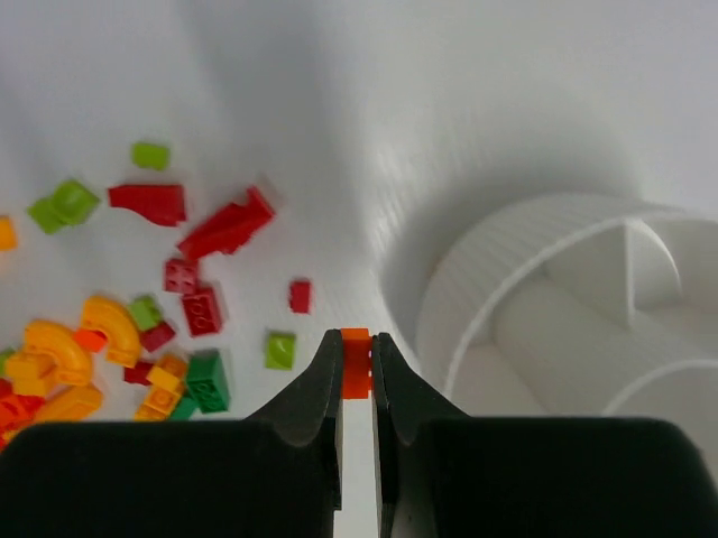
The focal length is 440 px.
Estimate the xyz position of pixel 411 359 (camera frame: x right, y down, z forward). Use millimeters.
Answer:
(26, 51, 263)

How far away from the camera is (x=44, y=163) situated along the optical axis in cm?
21.8

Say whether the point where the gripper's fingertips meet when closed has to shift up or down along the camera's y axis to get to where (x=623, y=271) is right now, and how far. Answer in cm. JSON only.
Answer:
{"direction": "up", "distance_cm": 2.2}

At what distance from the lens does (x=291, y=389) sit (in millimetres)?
93

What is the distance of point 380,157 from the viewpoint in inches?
8.98

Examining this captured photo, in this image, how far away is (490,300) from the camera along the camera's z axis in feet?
0.51

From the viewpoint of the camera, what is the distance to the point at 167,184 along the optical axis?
22.5 centimetres

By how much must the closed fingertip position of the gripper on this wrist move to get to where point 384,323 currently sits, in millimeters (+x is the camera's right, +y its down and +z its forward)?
(13, 7, 106)

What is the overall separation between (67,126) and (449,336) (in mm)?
207

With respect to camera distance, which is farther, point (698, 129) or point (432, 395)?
point (698, 129)

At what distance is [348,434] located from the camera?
27.5 cm

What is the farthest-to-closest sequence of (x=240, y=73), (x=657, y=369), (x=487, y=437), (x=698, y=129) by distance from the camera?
1. (x=698, y=129)
2. (x=240, y=73)
3. (x=657, y=369)
4. (x=487, y=437)

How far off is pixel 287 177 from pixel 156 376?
13.0cm

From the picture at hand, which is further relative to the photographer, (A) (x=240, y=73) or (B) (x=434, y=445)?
(A) (x=240, y=73)

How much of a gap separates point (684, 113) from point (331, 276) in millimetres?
208

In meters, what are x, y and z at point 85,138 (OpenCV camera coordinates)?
(-0.139, -0.067, 0.216)

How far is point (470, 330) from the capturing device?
157 millimetres

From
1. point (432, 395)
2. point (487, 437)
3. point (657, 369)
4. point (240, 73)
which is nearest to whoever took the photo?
point (487, 437)

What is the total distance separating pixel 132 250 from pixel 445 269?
164 mm

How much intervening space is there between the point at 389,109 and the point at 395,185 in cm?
3.8

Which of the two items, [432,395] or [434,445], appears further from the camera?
[432,395]

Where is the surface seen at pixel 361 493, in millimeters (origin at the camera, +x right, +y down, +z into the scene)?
(-4, 145, 289)

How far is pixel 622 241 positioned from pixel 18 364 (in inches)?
11.54

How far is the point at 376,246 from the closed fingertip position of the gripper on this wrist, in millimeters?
100

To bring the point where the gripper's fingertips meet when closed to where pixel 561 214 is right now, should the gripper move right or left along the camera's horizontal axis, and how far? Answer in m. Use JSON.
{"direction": "right", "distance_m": 0.079}

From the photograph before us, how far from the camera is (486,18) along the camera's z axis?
21.2cm

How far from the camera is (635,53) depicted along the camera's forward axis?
0.22 metres
